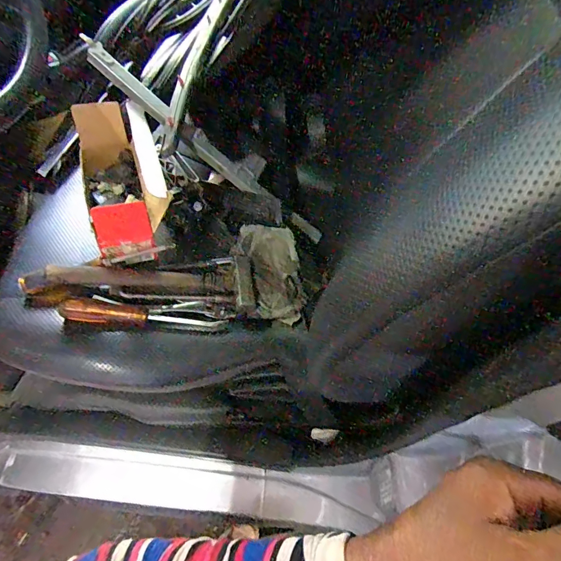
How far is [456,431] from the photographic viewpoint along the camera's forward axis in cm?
33.2

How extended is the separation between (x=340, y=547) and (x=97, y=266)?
0.445m

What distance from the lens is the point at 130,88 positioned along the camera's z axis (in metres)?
0.513

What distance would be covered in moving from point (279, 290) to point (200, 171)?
26.6 cm

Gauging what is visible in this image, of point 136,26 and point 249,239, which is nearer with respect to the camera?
point 249,239

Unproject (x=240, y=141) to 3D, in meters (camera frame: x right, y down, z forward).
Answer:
(-0.060, -0.210, 0.584)

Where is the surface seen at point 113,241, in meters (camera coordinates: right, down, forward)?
(-0.218, -0.051, 0.504)

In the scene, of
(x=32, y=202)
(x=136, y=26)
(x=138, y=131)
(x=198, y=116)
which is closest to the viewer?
(x=138, y=131)

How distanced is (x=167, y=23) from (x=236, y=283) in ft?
1.855

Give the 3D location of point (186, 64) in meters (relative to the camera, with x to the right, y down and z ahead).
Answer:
(-0.137, -0.315, 0.559)

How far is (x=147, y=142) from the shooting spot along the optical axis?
0.495m

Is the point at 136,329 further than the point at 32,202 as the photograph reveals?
No

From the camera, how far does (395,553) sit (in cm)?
19.2

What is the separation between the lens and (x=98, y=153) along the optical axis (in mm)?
562

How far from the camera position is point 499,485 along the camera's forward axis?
202 millimetres

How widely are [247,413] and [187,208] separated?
1.035 feet

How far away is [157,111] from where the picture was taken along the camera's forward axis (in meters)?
0.524

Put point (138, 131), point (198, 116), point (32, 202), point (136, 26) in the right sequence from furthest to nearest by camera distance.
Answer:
point (136, 26) > point (32, 202) > point (198, 116) > point (138, 131)

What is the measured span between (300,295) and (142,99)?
0.344 meters

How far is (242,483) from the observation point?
0.595 metres

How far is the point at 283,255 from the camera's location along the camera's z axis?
0.558 metres

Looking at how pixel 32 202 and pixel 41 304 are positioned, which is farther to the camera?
pixel 32 202

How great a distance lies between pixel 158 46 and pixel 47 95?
25.3 centimetres
